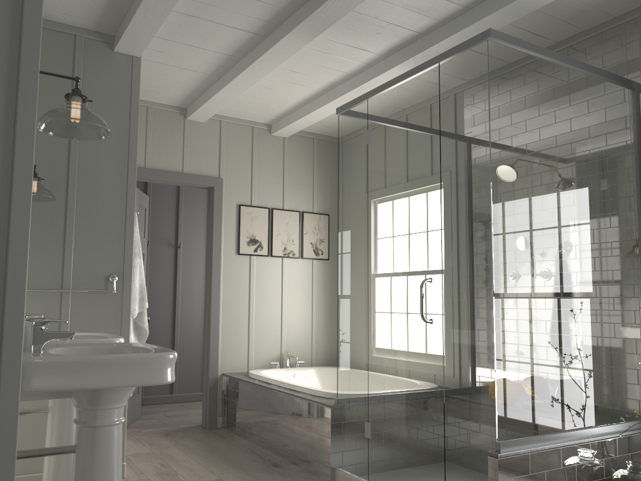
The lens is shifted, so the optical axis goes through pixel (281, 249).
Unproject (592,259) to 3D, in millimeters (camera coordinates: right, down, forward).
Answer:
(1587, 53, 2826)

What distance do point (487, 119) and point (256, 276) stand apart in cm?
295

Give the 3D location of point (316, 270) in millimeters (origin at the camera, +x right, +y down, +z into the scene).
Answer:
(339, 206, 5415)

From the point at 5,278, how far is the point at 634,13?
3519mm

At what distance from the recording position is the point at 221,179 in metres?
4.98

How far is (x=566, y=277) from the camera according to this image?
2.71 metres

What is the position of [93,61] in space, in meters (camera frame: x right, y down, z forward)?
(-1.19, -1.19, 3.51)

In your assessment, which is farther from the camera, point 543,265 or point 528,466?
point 543,265

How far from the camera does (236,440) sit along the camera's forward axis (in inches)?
172

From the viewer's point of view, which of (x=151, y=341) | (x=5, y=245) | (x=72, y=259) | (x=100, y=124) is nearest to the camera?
(x=5, y=245)

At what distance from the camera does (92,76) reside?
3501 millimetres

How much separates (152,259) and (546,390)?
4326 mm

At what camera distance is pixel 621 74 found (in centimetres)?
322

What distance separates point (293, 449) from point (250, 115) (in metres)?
2.90

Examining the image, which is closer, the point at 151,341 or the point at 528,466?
the point at 528,466

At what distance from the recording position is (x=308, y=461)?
3573mm

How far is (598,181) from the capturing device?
291 centimetres

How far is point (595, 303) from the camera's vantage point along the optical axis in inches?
111

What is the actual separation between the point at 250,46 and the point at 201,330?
3434 millimetres

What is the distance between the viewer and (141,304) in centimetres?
365

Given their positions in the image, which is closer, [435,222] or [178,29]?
[435,222]

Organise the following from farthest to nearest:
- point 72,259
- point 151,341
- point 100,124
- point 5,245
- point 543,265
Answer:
1. point 151,341
2. point 72,259
3. point 543,265
4. point 100,124
5. point 5,245

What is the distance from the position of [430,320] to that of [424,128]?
1.00 meters
